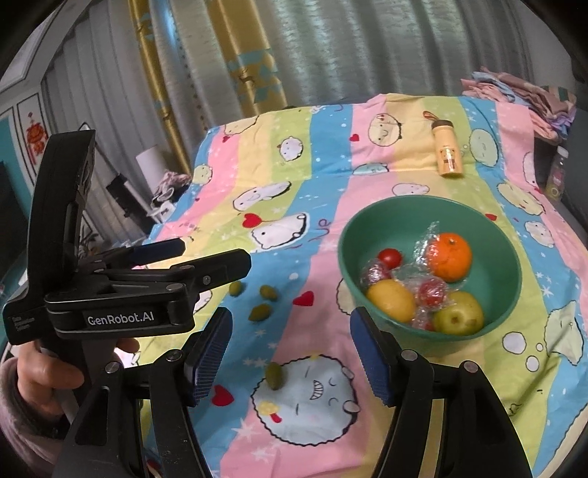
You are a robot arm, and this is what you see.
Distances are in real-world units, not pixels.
* **Euclidean distance the spot at pixel [294, 71] to the spot at pixel [365, 67]:** 32 cm.
* **nearer the camera, the spot at pixel [365, 67] or the spot at pixel [139, 121]:** The spot at pixel [365, 67].
* **nearer of the spot at pixel [174, 389] and the spot at pixel [154, 231]:** The spot at pixel [174, 389].
* **depth at the spot at pixel [294, 71]:** 79 cm.
